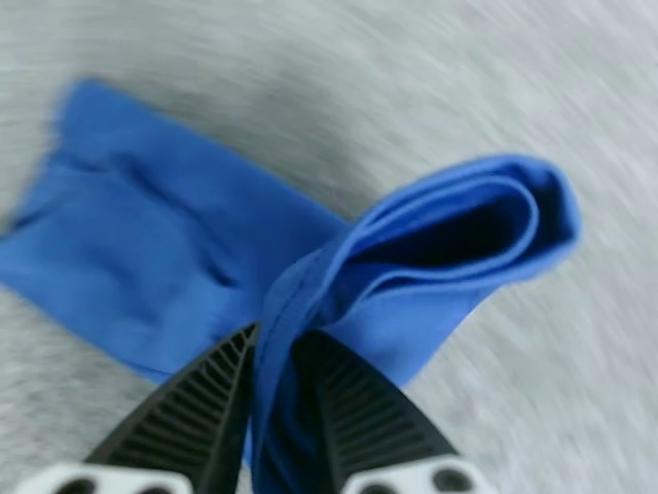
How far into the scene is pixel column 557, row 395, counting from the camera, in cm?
24.9 centimetres
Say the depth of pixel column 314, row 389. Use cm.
9.9 centimetres
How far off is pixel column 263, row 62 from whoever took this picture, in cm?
27.6 centimetres
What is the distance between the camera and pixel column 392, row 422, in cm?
8.6 centimetres
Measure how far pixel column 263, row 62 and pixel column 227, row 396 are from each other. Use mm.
228 millimetres
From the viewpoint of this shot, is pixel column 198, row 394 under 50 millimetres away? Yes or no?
No
